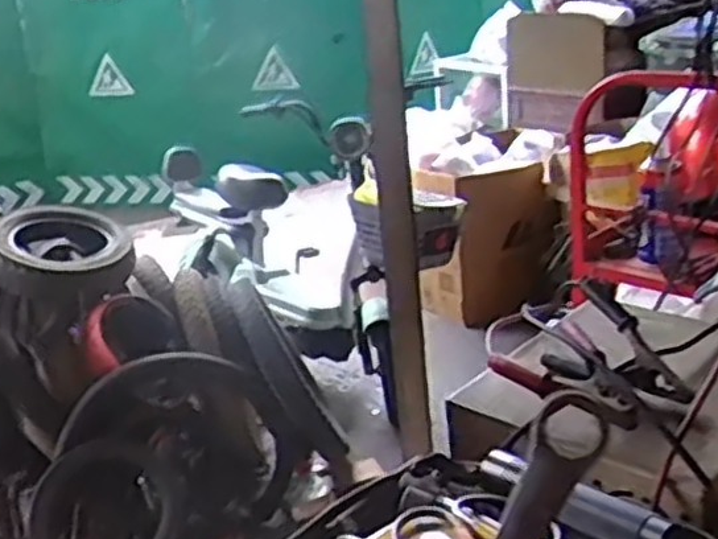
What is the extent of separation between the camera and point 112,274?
99.92 inches

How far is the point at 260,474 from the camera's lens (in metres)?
2.775

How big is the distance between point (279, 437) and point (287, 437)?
2.6 centimetres

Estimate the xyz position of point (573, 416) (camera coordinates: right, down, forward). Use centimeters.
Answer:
(17.6, 12.0, 74.6)

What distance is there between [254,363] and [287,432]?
0.373 metres

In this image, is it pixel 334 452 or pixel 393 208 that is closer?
pixel 393 208

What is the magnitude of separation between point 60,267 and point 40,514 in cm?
65.4

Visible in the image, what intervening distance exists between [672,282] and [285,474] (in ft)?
5.308

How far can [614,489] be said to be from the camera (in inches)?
27.79

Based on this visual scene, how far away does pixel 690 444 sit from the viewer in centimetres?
72.4

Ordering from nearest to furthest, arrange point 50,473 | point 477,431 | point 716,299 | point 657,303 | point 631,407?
point 631,407, point 477,431, point 716,299, point 657,303, point 50,473

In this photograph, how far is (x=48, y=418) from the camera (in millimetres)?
2321

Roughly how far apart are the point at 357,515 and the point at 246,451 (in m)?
2.109

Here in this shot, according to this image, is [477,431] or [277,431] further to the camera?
[277,431]

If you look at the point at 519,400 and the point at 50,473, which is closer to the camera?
the point at 519,400

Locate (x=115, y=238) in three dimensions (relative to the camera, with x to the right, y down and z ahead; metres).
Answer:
(-0.712, -0.092, 2.652)

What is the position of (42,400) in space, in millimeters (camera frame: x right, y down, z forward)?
(-796, 329, 2303)

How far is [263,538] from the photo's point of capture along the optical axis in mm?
2459

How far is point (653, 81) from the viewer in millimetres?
1442

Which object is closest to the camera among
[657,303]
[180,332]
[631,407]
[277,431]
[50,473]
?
[631,407]

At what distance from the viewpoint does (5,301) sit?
94.61 inches

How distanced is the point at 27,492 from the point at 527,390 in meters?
2.062

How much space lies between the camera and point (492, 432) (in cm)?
78.3
